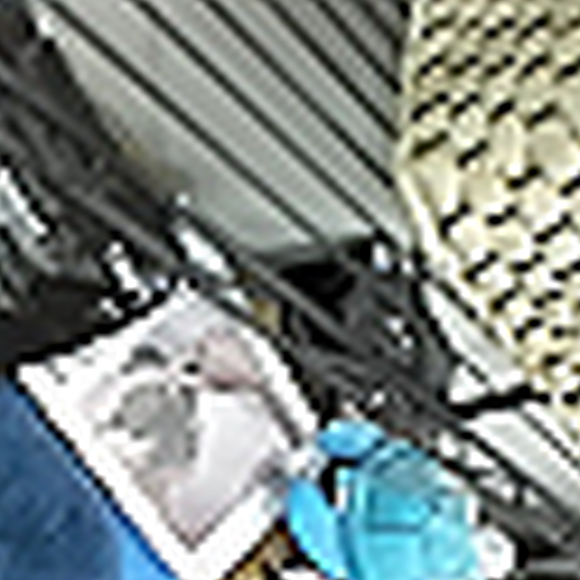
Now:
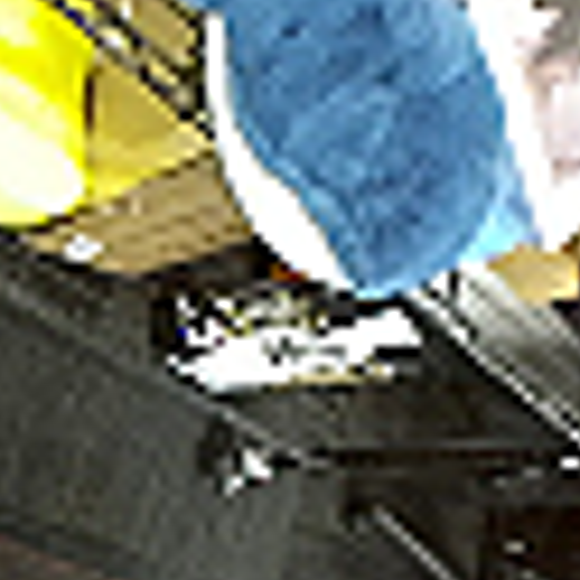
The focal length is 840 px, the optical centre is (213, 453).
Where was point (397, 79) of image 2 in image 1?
[9, 533]
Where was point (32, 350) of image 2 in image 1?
out of view
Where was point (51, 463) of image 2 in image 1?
out of view
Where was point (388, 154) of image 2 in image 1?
out of view
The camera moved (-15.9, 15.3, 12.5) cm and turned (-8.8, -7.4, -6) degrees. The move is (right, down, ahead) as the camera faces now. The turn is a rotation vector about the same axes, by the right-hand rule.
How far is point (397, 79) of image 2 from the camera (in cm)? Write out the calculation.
Same point in image 1: (9, 533)
Lens distortion: small
With the camera's turn undone = (9, 533) rotated by (8.8, 7.4, 6) degrees = (121, 388)
Parallax in y = 388 - 79 = 309 px
Pixels from centre = 388 - 453 = -65 px
Depth = (focal length · move down - pixels from centre · move ahead) / parallax = (840 · 15.3 - (-65) · 12.5) / 309 = (12852 - (-812.5)) / 309 = 13664.5 / 309 = 44.2 cm
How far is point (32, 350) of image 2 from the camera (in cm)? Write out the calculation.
Same point in image 1: out of view, so can't triangulate
Depth by eye ≈ 109.9 cm
